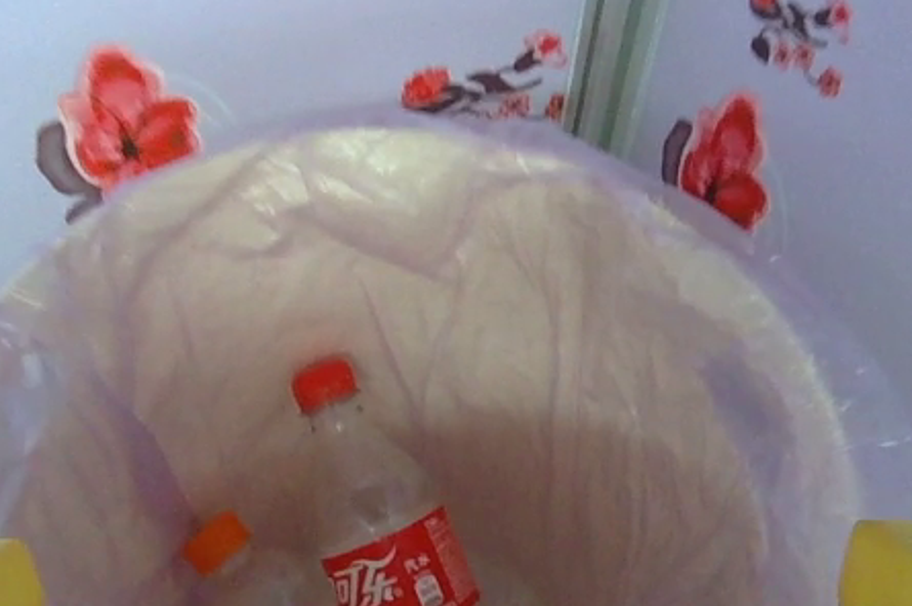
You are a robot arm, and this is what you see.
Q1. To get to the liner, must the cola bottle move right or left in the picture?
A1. right

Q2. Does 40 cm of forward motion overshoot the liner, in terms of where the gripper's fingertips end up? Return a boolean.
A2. True

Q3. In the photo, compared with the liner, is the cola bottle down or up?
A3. down

